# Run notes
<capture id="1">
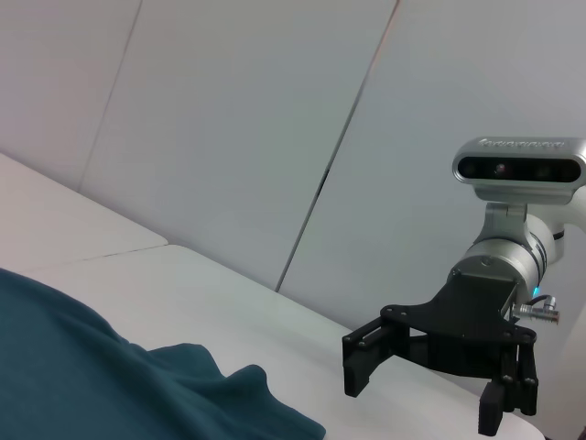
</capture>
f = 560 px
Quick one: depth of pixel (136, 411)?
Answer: 16.2 in
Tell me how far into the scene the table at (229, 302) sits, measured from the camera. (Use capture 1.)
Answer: 28.8 in
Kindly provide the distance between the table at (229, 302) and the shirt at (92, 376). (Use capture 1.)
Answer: 12.2 in
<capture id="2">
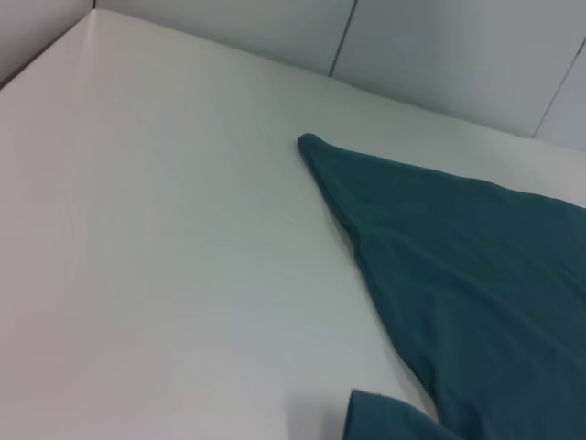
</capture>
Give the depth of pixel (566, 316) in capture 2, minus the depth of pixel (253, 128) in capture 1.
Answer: -16.2 in
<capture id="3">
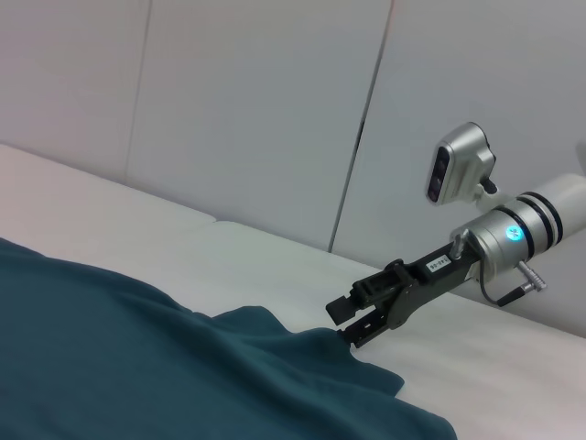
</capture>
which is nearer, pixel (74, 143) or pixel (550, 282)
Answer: pixel (550, 282)
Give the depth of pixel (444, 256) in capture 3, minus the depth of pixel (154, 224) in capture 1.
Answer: -15.8 in
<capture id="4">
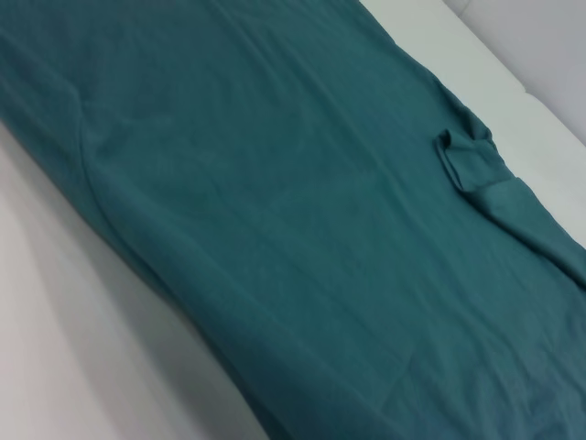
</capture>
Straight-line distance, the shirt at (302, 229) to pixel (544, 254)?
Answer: 10.1 in
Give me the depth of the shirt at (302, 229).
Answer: 12.8 in
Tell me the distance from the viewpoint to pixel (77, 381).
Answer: 8.3 in
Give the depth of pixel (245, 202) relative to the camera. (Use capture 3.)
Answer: 35.4 in
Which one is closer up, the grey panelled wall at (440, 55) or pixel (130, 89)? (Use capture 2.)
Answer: pixel (130, 89)
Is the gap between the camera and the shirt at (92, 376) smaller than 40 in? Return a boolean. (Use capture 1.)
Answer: true
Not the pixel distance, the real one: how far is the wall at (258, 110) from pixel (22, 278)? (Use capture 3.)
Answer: 18.2 in
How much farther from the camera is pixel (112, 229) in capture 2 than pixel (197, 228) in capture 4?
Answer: 3.6 in
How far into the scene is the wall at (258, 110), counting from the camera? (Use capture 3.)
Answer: 34.1 in
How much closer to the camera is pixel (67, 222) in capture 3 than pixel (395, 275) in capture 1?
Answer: 4.3 in
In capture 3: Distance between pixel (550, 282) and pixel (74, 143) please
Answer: 31.5 in
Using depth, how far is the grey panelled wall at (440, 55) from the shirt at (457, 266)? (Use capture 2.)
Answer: 22.4 in
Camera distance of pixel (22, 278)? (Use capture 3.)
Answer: 20.3 in
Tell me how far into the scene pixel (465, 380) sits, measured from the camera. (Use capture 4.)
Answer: 12.5 in
